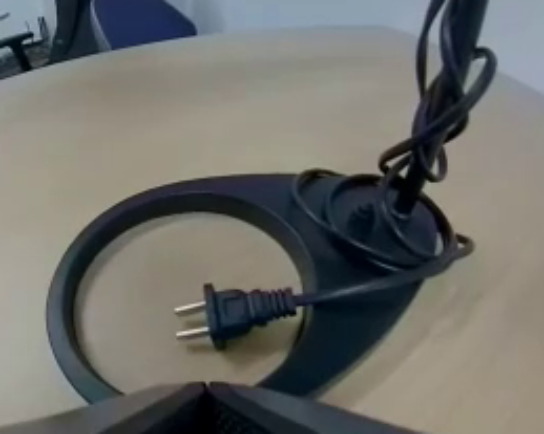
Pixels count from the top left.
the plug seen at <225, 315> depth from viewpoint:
13.3 cm
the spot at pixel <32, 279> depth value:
14.5 cm
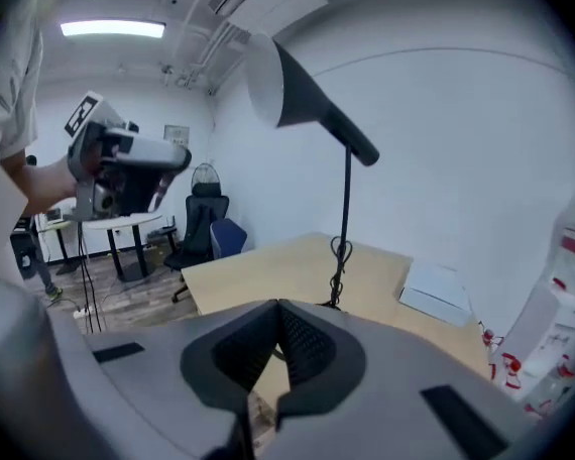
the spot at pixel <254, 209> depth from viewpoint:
176.4 cm
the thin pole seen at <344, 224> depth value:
31.3 cm
